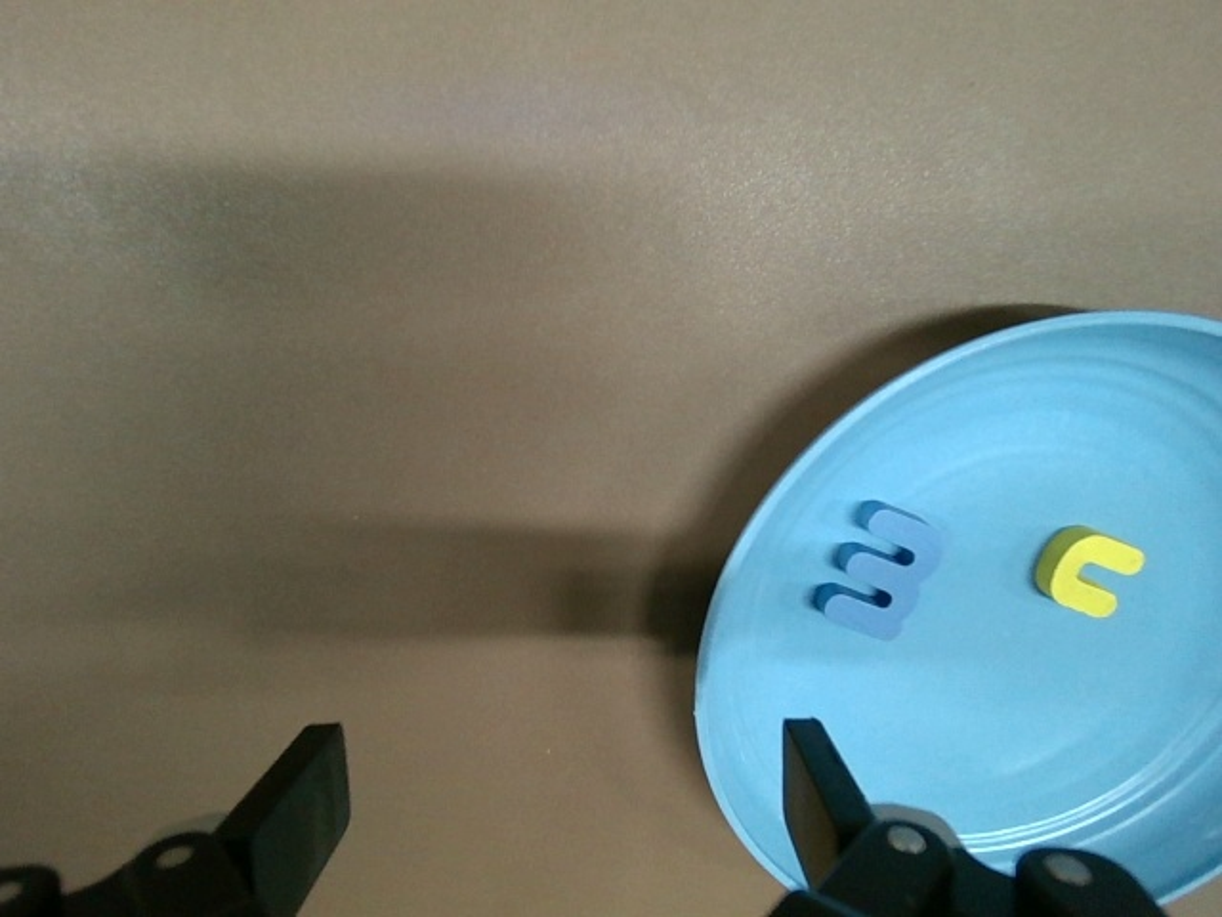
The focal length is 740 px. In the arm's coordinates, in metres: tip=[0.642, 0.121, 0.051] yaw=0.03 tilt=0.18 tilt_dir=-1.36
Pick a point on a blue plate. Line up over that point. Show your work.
Blue plate: pixel (1024, 717)
Going straight down, the gripper lands at: (569, 613)
Gap right in the image ~ 0.142 m
Gap up in the image ~ -0.040 m
Image right, in the arm's axes = (cos(yaw), sin(yaw)) = (cos(0.03), sin(0.03)) = (1.000, 0.030)
Image up, in the arm's axes = (-sin(yaw), cos(yaw)) = (-0.030, 1.000)
Move = gap right * image right + gap up * image up = 0.142 * (1.000, 0.030) + (-0.040) * (-0.030, 1.000) = (0.143, -0.036) m
New position = tip + move = (0.642, 0.121) + (0.143, -0.036) = (0.785, 0.085) m
Length of the move = sqrt(0.143**2 + (-0.036)**2) = 0.147 m
Already lined up (within 0.02 m)? 0.147 >= 0.02, so no
